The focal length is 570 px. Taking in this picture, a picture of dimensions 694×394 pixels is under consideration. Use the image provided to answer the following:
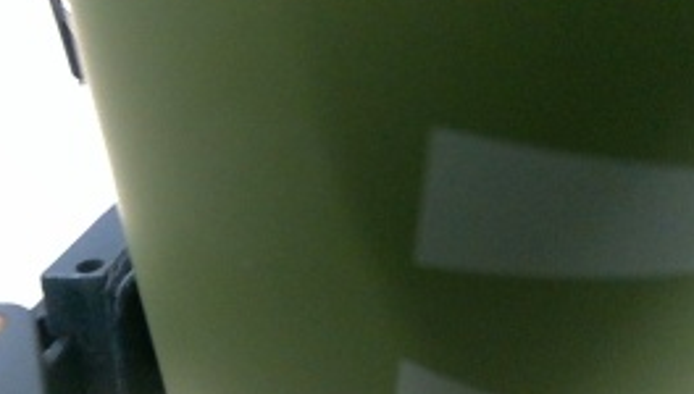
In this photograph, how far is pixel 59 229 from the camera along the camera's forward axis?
0.218m

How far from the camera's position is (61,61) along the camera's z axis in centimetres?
32.7

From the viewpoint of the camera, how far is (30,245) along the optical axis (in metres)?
0.212

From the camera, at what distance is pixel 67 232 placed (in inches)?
8.55

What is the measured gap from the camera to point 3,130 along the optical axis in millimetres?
271

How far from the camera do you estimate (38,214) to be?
0.737ft
